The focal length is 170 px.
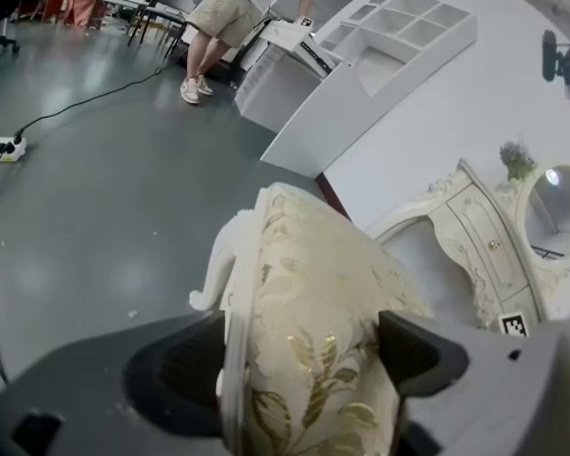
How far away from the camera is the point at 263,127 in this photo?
1448mm

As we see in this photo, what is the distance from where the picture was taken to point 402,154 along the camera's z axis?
90.6 cm

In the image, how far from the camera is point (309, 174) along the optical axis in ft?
4.495

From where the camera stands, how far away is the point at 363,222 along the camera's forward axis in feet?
3.658

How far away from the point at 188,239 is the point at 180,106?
3.079ft

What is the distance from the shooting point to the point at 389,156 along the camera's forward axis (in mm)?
979

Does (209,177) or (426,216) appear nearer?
(426,216)

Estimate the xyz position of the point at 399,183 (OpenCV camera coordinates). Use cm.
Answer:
(73.3, -29.7, 92.6)

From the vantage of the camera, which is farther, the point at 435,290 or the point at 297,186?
the point at 297,186

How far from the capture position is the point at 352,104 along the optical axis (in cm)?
87.5

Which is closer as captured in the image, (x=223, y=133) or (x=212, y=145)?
(x=212, y=145)

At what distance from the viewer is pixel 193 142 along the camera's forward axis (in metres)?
0.771

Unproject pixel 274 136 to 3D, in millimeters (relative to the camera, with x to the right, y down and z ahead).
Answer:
(-110, -856, 1474)

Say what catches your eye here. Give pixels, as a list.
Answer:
- oval mirror (557,206)
- white curved leg (211,271)

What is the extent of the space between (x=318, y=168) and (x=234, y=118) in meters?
0.797

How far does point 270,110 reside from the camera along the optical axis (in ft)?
4.330

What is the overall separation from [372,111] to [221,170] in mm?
1073

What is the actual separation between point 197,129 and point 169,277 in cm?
83.3
